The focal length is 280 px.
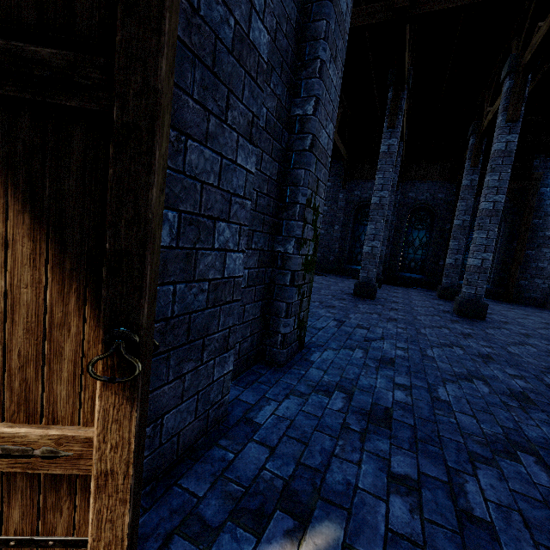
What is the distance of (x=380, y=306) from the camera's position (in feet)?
26.7

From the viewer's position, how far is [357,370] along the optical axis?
3.44 metres

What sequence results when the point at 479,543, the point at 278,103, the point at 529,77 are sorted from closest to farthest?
1. the point at 479,543
2. the point at 278,103
3. the point at 529,77

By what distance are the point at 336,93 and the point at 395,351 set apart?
3.76m

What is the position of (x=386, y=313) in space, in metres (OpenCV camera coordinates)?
(2.93, 1.01, 7.25)

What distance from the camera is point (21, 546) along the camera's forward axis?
0.96 meters

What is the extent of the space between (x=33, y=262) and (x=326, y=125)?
10.8 feet

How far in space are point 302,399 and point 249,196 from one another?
193 centimetres

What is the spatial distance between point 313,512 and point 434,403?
1.98 meters

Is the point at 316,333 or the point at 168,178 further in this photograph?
the point at 316,333

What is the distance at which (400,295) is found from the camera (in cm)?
1134

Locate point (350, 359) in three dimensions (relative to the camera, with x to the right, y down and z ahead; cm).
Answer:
(103, 116, 377)

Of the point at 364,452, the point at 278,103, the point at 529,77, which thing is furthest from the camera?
the point at 529,77

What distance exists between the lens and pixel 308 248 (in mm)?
3396

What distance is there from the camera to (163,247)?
4.40 ft

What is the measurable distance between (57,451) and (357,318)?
596 centimetres

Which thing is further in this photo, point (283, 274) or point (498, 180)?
point (498, 180)

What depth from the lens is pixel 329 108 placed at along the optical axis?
3.29m

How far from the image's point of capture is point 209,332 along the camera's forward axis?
1.80 m

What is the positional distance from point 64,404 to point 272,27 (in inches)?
122

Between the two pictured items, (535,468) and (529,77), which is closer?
(535,468)

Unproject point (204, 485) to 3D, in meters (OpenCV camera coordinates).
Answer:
(-0.41, 1.22, 1.60)

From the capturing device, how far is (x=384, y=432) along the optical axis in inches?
90.0
